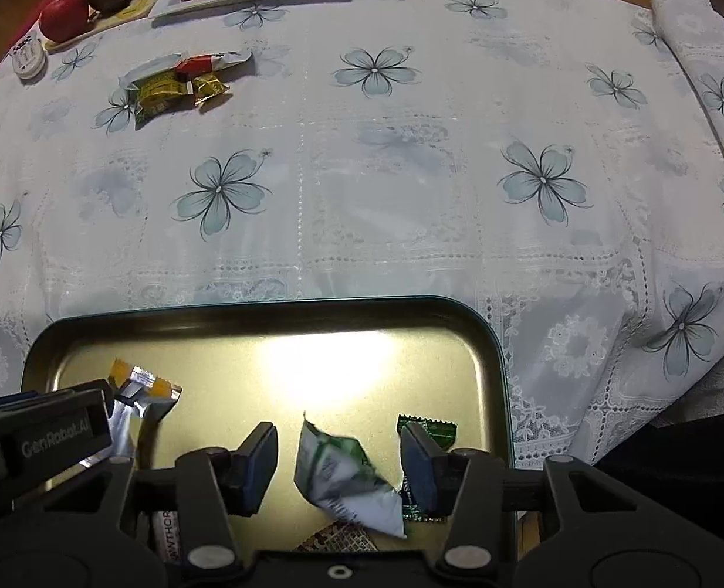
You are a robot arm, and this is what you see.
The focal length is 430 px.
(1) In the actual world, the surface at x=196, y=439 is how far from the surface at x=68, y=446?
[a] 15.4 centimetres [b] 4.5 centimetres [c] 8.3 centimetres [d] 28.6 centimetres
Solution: a
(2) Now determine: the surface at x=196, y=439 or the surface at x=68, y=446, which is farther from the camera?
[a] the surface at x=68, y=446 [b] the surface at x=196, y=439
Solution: b
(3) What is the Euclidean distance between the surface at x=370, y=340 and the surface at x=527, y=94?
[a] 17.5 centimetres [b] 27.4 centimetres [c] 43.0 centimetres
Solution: b
